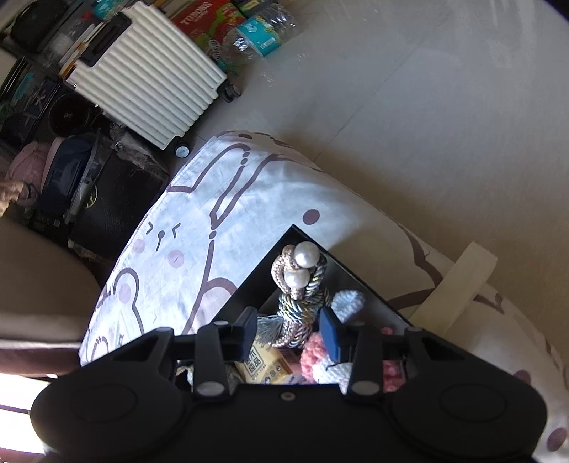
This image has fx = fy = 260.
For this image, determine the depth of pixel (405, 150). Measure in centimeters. 45 centimeters
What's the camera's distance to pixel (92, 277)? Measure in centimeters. 81 centimeters
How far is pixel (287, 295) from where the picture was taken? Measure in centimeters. 20 centimeters
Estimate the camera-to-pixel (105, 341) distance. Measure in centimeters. 45 centimeters
